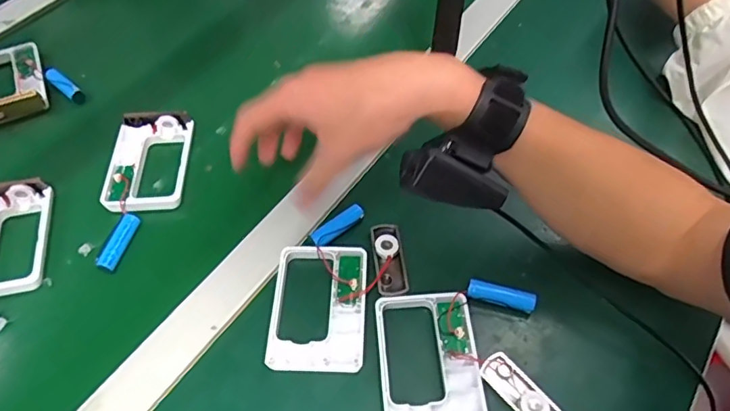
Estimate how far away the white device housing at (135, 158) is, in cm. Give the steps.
Edge pixels: (146, 112), (146, 211)
Physical size: about 8.8 cm
Size in the image = 211 - 112 = 99 px
Focal length: about 530 px
Depth = focal length * physical size / size in the image = 530 * 8.8 / 99 = 47.1 cm
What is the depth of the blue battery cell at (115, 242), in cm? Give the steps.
Edge pixels: (133, 213), (103, 269)
Physical size: about 5.1 cm
Size in the image = sqrt((133 - 103)^2 + (269 - 213)^2) = 64 px
Depth = focal length * physical size / size in the image = 530 * 5.1 / 64 = 42.2 cm
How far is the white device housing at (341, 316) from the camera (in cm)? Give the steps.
Edge pixels: (315, 247), (315, 372)
Physical size: about 9.2 cm
Size in the image = 372 - 247 = 125 px
Depth = focal length * physical size / size in the image = 530 * 9.2 / 125 = 39.0 cm
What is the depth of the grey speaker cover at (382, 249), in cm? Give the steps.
Edge pixels: (384, 224), (394, 296)
Physical size: about 5.7 cm
Size in the image = sqrt((394 - 384)^2 + (296 - 224)^2) = 73 px
Depth = focal length * physical size / size in the image = 530 * 5.7 / 73 = 41.4 cm
